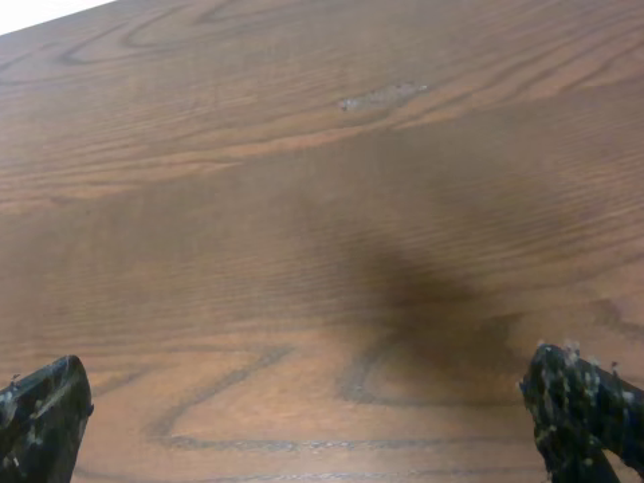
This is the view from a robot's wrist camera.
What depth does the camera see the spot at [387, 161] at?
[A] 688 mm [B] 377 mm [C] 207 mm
B
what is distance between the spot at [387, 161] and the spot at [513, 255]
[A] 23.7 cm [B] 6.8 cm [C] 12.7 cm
C
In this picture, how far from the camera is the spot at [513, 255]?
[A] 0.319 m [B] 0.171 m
A
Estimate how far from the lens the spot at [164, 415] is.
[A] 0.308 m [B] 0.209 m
A
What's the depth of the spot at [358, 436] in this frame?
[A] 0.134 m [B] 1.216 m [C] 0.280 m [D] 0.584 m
C
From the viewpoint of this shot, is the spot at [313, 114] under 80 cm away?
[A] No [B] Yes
B
